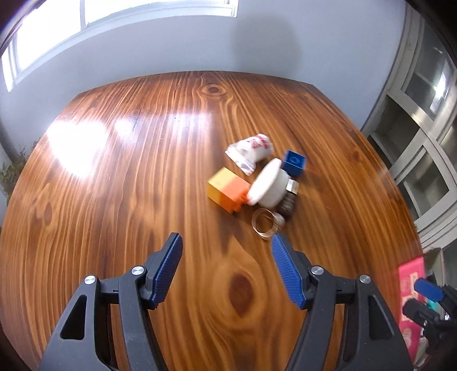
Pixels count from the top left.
true width of the orange-yellow block ... 50 mm.
the wooden table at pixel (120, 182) / the orange-yellow block at pixel (226, 190) distance ... 161 mm.
closest to lens, the white round jar or the white packet ... The white round jar.
farther target (the orange-yellow block, the blue cube) ... The blue cube.
the wooden table distance from viewpoint ... 228 mm.
